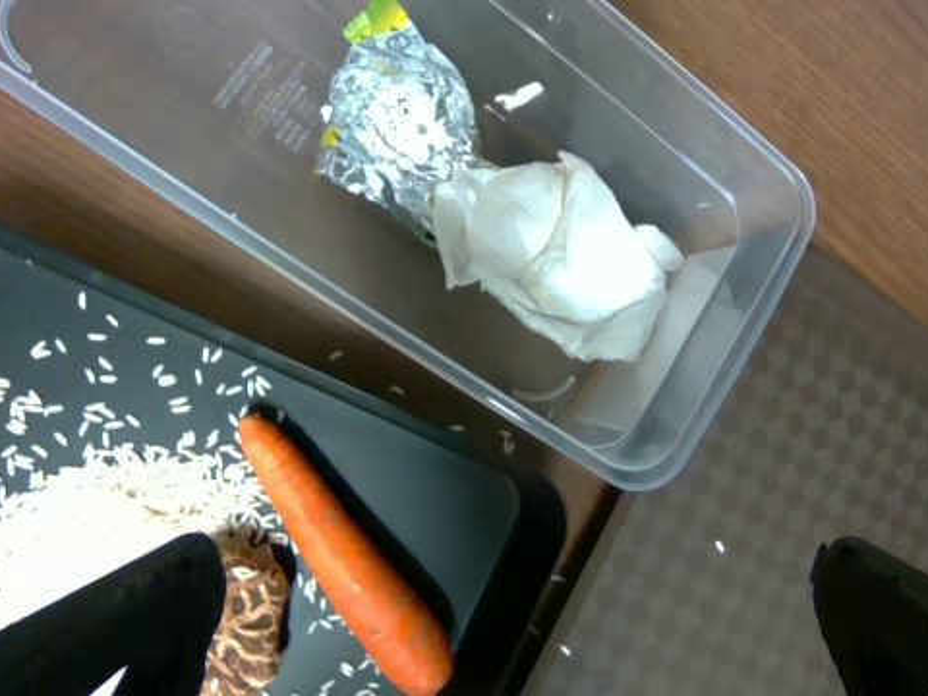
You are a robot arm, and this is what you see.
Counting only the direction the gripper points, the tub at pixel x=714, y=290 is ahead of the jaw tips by 17 cm.
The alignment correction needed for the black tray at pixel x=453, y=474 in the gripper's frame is 3 cm left and 11 cm down.
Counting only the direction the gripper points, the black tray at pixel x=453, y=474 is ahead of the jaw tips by 16 cm.
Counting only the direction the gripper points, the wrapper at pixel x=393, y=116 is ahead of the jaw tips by 19 cm.
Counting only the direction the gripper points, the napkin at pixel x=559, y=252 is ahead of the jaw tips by 19 cm.
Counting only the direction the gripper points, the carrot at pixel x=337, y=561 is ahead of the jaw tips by 12 cm.
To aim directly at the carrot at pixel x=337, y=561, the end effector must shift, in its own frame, down.
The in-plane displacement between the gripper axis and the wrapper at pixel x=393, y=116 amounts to 5 cm left and 5 cm up.
